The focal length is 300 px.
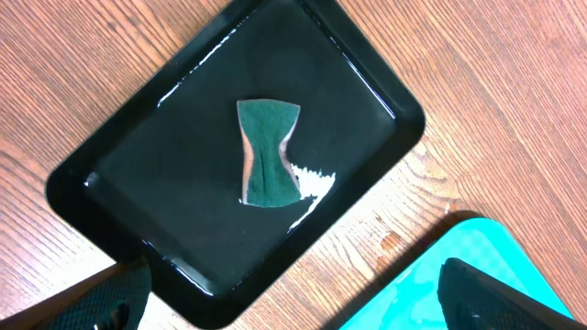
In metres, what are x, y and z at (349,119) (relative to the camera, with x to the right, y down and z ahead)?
(0.053, -0.045, 0.287)

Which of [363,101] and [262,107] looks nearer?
[262,107]

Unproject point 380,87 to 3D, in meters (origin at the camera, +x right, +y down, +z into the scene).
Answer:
(0.081, -0.074, 0.280)

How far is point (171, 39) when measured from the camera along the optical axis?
25.9cm

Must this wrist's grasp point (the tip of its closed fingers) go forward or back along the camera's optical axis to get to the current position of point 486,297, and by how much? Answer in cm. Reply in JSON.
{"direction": "back", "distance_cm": 2.2}

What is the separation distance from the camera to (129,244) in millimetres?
264

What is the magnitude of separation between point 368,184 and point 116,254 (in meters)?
0.222

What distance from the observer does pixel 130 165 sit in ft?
0.865

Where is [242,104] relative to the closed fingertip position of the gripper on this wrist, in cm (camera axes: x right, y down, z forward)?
(-4.2, -8.4, 15.2)

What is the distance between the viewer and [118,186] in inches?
10.41

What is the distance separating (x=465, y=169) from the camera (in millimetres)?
316

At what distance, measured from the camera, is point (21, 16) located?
0.242 m

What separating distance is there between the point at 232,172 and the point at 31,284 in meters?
0.207

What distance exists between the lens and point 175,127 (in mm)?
265

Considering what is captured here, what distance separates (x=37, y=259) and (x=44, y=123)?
123 mm

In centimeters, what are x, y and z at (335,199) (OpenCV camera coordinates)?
(4.0, 3.3, 29.1)

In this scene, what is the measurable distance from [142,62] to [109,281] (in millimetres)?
235

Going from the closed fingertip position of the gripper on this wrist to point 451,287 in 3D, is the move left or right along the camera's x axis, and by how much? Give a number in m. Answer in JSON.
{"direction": "right", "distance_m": 0.048}

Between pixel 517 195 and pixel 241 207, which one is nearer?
pixel 241 207

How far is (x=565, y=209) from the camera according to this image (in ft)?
1.116

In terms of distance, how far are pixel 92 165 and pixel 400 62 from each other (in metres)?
0.299

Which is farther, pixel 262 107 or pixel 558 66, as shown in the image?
pixel 558 66

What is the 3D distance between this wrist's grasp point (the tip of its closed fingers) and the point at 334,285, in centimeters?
23.8

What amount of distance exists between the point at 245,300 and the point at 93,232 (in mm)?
141

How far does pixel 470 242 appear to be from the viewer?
32.3cm
